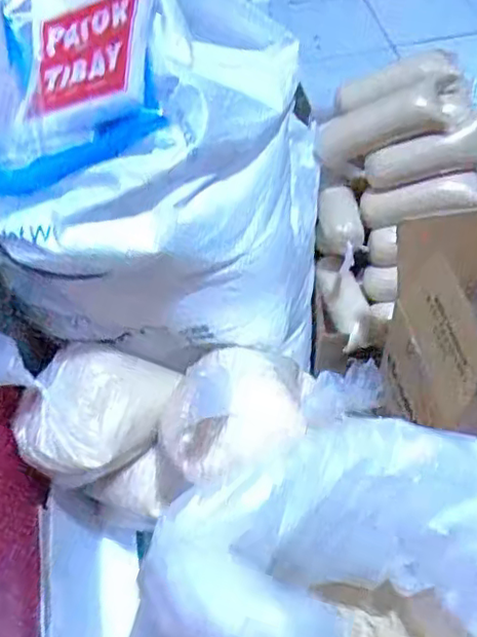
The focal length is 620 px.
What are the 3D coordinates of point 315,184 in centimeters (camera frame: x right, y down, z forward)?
(8.6, -14.9, 70.2)

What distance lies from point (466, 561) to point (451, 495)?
6.4cm

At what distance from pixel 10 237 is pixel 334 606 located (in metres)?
0.437

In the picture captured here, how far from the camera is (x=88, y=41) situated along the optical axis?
460 millimetres

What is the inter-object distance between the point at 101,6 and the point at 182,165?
0.142m

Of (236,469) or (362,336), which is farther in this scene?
(362,336)

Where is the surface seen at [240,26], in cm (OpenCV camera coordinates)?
(0.2, -25.0, 54.5)

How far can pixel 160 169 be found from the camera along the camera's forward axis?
42.6 centimetres

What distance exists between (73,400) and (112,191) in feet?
0.615

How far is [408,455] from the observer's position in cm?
47.7

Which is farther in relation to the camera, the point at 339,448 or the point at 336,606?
the point at 336,606

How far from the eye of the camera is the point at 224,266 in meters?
0.486

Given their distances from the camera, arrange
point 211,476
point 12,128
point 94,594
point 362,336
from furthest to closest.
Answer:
1. point 362,336
2. point 94,594
3. point 211,476
4. point 12,128

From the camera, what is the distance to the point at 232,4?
0.530 meters

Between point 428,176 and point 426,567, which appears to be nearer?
point 426,567

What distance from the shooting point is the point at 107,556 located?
686 millimetres

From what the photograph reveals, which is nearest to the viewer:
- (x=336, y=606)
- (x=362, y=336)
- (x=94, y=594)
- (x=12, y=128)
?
(x=12, y=128)

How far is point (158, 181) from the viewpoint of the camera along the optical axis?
1.402ft

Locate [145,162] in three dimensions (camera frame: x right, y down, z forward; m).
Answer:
(-0.062, -0.103, 0.422)

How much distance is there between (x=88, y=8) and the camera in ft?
1.552

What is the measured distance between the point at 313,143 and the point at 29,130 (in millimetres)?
361

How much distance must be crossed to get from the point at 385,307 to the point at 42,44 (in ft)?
1.520

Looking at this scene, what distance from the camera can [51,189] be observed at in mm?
432
